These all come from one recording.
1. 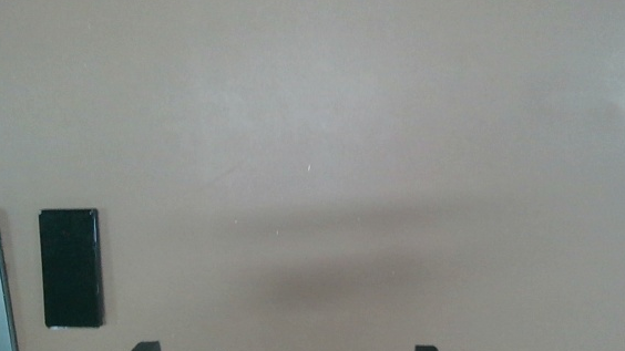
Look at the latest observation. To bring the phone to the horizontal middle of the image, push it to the right.
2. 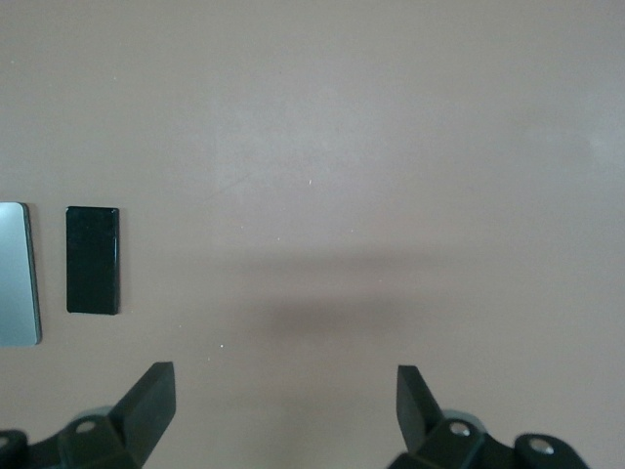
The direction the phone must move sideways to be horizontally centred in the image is right.
